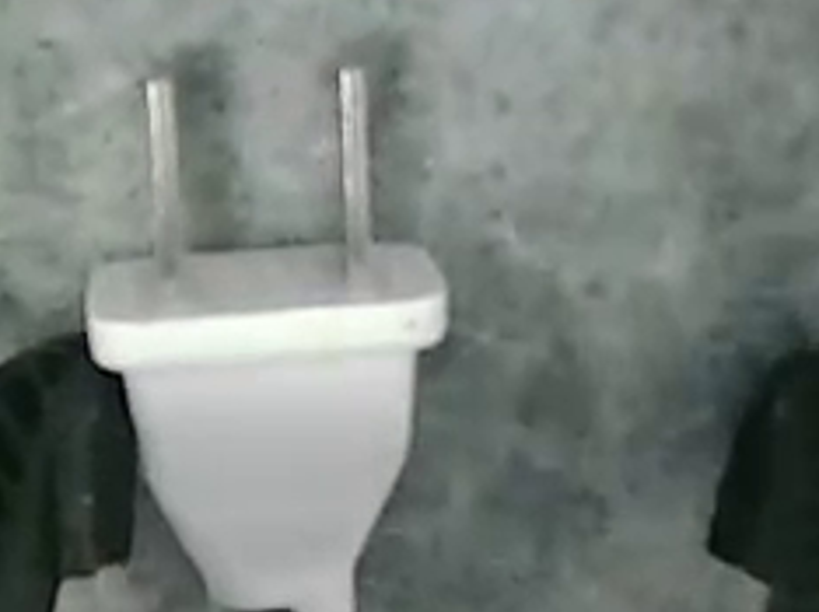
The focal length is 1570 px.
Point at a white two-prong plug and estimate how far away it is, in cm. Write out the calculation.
Location: (260, 361)
Endpoints: (146, 463), (414, 370)
Size in pixels = √((414 − 146)² + (463 − 370)²) = 284 px
Actual size ≈ 1.9 cm
Depth = focal length × actual size / size in pixels = 1570 × 1.9 / 284 = 10.5 cm
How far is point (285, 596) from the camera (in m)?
0.114
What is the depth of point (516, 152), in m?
0.111
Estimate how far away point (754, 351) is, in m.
0.118
